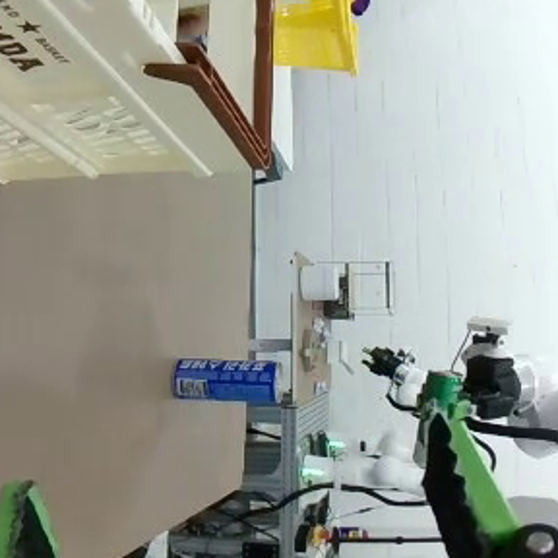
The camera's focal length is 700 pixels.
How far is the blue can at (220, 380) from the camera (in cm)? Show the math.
True size ≈ 12.8 cm
Endpoints: (173, 379), (277, 382)
Size in pixels = √((277 - 173)² + (382 - 379)²) = 104 px
Depth = focal length · true size / size in pixels = 700 · 12.8 / 104 = 86.2 cm
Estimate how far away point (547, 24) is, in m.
4.003
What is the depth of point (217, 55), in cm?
44.9
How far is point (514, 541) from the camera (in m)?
0.100
